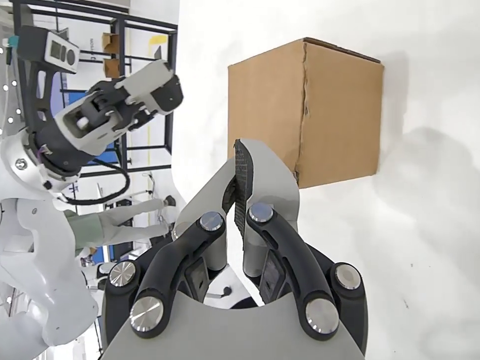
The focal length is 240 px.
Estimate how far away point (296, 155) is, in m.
0.136
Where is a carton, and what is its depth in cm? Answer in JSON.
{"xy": [310, 114], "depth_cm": 13.4}
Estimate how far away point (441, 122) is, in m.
0.141
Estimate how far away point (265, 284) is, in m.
0.087
